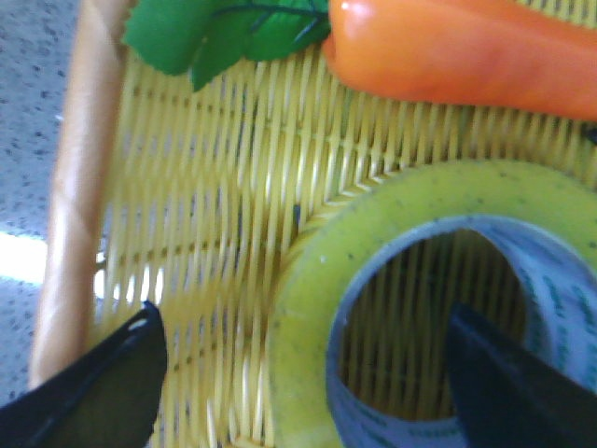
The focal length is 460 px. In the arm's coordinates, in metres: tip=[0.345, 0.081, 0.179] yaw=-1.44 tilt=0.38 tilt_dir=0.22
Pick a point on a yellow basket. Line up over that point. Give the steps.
Yellow basket: pixel (80, 186)
Spot straight below the gripper: (305, 334)
Error right in the image ≈ -0.053 m
Error up in the image ≈ 0.040 m
Image right, in the arm's axes = (cos(yaw), sin(yaw)) = (cos(-1.44), sin(-1.44)) = (0.130, -0.991)
Image up, in the arm's axes = (-sin(yaw), cos(yaw)) = (0.991, 0.130)
Move = error right × image right + error up × image up = -0.053 × (0.130, -0.991) + 0.040 × (0.991, 0.130) = (0.033, 0.058) m
Target = tip + move = (0.345, 0.081) + (0.033, 0.058) = (0.378, 0.139) m
Distance to move = √(0.033² + 0.058²) = 0.067 m
Lined up to begin with (within 0.02 m)? 0.067 ≥ 0.02, so no
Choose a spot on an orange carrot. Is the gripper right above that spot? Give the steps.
Orange carrot: pixel (467, 55)
Spot straight below the gripper: (305, 334)
Error right in the image ≈ 0.052 m
Error up in the image ≈ 0.078 m
Image right, in the arm's axes = (cos(yaw), sin(yaw)) = (cos(-1.44), sin(-1.44)) = (0.130, -0.991)
Image up, in the arm's axes = (-sin(yaw), cos(yaw)) = (0.991, 0.130)
Move = error right × image right + error up × image up = 0.052 × (0.130, -0.991) + 0.078 × (0.991, 0.130) = (0.084, -0.041) m
Target = tip + move = (0.345, 0.081) + (0.084, -0.041) = (0.429, 0.040) m
Distance to move = √(0.084² + (-0.041)²) = 0.093 m
Lined up (within 0.02 m)? 0.093 ≥ 0.02, so no
